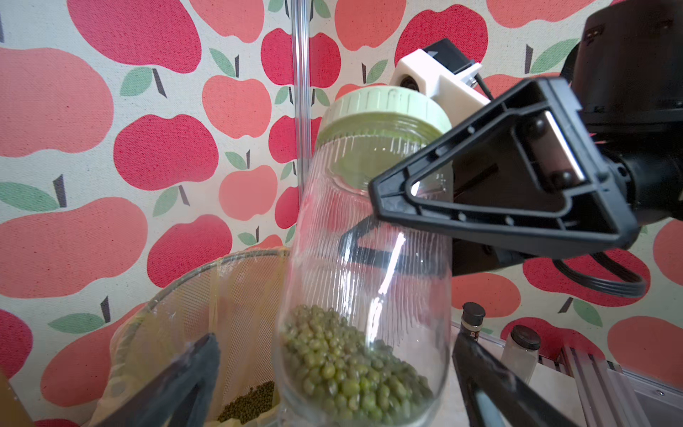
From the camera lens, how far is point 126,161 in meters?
0.417

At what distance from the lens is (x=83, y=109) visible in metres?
0.365

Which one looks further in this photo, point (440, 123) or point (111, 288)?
point (111, 288)

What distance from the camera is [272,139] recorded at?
0.684 m

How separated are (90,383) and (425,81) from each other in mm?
658

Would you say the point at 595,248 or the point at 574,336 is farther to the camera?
the point at 574,336

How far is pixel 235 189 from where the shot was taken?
24.05 inches

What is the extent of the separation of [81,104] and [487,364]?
1.831ft

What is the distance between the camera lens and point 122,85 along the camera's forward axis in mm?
400

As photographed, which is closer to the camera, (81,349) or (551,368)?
(81,349)

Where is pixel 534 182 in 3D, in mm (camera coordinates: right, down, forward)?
(69, -9, 84)

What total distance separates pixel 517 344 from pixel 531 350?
20 mm

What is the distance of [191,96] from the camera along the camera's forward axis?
0.494m

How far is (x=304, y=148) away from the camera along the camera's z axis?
765mm

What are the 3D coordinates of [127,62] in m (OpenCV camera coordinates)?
(-0.354, -0.232, 0.402)

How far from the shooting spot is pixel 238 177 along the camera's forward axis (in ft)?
2.012

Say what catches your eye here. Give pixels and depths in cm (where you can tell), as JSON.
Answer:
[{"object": "grey bin", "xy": [223, 263], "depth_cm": 34.2}, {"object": "round-shouldered jar", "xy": [369, 265]}]

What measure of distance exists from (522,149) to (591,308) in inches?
25.95
